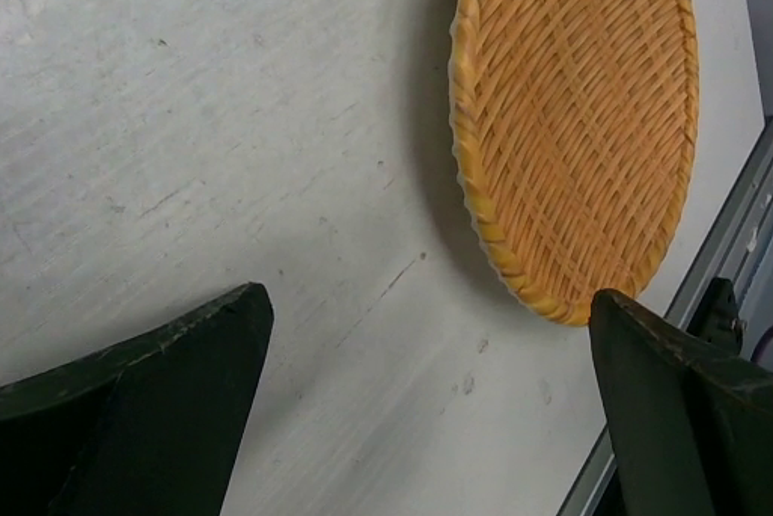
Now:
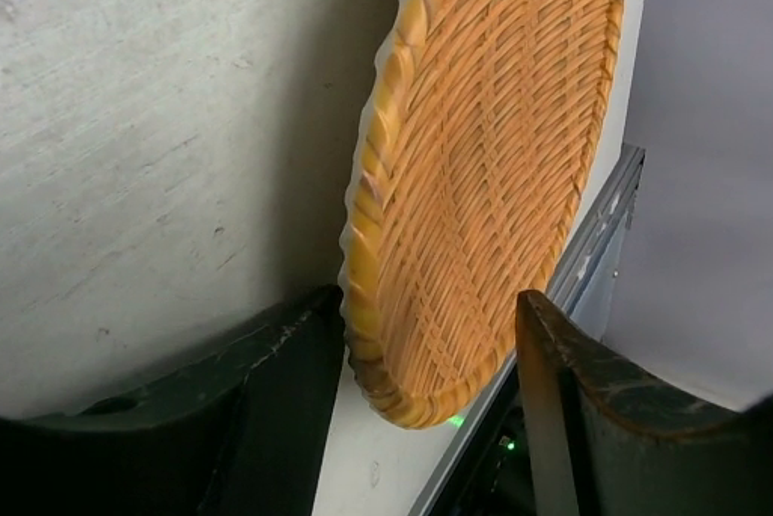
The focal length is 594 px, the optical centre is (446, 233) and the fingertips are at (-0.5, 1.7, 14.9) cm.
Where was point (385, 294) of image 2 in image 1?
[502, 206]
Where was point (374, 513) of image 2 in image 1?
[554, 431]
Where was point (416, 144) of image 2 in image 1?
[505, 96]
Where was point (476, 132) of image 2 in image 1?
[566, 93]
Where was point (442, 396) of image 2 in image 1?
[580, 304]
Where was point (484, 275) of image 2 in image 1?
[607, 213]
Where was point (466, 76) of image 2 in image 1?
[540, 48]
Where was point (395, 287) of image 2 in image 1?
[511, 204]
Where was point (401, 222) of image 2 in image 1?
[506, 153]
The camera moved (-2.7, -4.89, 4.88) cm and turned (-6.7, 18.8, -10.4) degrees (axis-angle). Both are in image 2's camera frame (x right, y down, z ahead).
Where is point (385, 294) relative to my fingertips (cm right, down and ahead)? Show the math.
In image 1: (502, 206)
Lens distortion: small
With the camera's turn undone = (502, 206) rotated by (6.7, -18.8, 10.4) degrees = (315, 127)
Shift in y = 127 - 294 = -167 px
Pixels from centre = 127 - 233 = -106 px
Depth = (focal length × move down - pixels from centre × move ahead) / shift = (594 × (-4.89) - (-106) × 4.88) / (-167) = (-2904.66 - (-517.28)) / (-167) = -2387.38 / (-167) = 14.3 cm
Right of the camera = (x - centre x) × depth / focal length = (385 - 446) × 14.3 / 594 = -1.5 cm
Down from the camera = (y - centre y) × depth / focal length = (294 - 233) × 14.3 / 594 = 1.5 cm
Offset = (right, down, depth) - fingertips = (-1.5, 1.5, 14.3) - (-0.5, 1.7, 14.9) = (-1.0, -0.2, -0.6) cm
Would closing now pinch that exact spot? yes
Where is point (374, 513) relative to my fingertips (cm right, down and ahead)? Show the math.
In image 1: (554, 431)
Lens distortion: small
With the camera's turn undone = (554, 431) rotated by (6.7, -18.8, 10.4) degrees = (327, 355)
Shift in y = 355 - 513 = -158 px
Pixels from centre = 355 - 233 = 122 px
Depth = (focal length × move down - pixels from centre × move ahead) / shift = (594 × (-4.89) - 122 × 4.88) / (-158) = (-2904.66 - 595.36) / (-158) = -3500.02 / (-158) = 22.2 cm
Right of the camera = (x - centre x) × depth / focal length = (374 - 446) × 22.2 / 594 = -2.7 cm
Down from the camera = (y - centre y) × depth / focal length = (513 - 233) × 22.2 / 594 = 10.5 cm
Offset = (right, down, depth) - fingertips = (-2.7, 10.5, 22.2) - (-0.5, 1.7, 14.9) = (-2.2, 8.8, 7.3) cm
Would closing now pinch that exact spot? no
